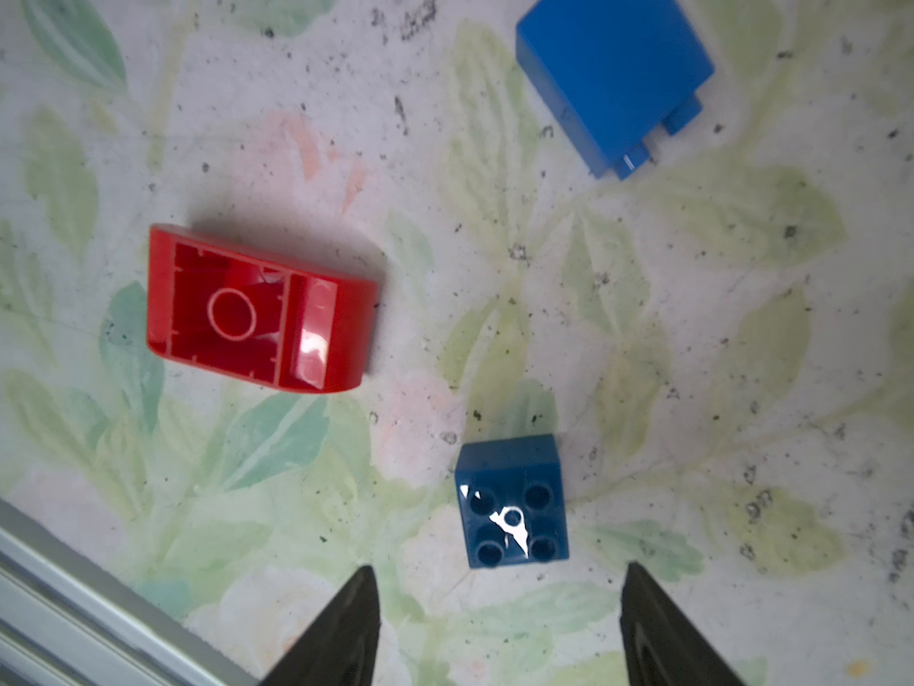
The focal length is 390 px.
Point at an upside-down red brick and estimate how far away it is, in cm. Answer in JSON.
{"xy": [259, 310], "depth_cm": 11.6}
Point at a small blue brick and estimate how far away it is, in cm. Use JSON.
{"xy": [512, 502], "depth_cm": 11.9}
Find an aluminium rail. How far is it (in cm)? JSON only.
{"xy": [48, 597], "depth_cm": 16.2}
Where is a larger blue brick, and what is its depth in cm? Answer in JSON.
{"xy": [612, 79], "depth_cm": 9.4}
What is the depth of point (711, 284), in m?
0.121
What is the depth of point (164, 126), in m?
0.115
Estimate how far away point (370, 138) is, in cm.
11.4
